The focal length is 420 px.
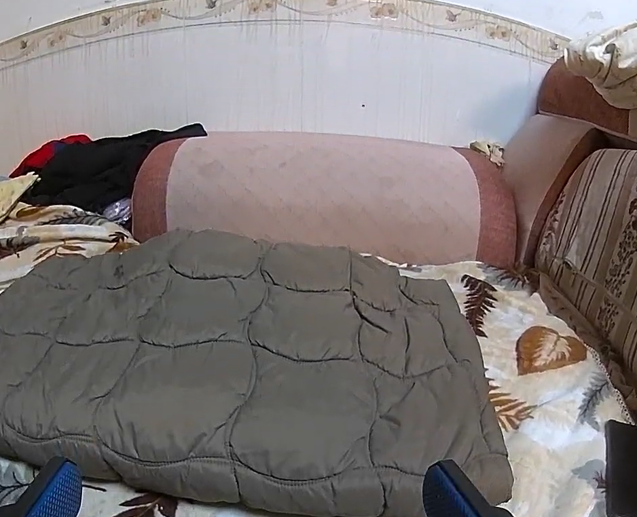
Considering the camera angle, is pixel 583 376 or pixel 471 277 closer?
pixel 583 376

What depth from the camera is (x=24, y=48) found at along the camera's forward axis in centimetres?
94.6

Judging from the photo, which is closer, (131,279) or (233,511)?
(233,511)

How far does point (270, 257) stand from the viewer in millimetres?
443

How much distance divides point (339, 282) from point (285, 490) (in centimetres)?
22.6

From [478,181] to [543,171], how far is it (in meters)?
0.159

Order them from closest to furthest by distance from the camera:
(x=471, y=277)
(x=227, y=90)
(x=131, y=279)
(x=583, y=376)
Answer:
1. (x=131, y=279)
2. (x=583, y=376)
3. (x=471, y=277)
4. (x=227, y=90)

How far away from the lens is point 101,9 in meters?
0.923

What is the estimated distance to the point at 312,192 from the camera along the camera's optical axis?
812 mm

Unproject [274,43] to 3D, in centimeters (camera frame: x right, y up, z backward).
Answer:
(-9.0, 56.5, -97.8)

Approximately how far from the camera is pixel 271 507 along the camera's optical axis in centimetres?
25.6

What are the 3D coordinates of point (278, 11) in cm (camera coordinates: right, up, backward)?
(-7.3, 64.8, -94.7)

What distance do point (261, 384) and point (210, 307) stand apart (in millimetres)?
95

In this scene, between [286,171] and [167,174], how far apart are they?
0.822ft

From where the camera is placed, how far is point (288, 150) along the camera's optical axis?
33.88 inches

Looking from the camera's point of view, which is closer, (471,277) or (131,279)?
(131,279)

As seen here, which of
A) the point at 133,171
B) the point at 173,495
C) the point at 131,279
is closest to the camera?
the point at 173,495

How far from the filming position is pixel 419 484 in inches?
10.07

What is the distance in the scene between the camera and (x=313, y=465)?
0.256m

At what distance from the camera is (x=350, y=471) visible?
0.259m

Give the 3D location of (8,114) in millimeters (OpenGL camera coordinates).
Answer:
(-950, 528, -1019)

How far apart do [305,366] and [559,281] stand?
2.005 ft

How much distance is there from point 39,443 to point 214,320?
181 mm
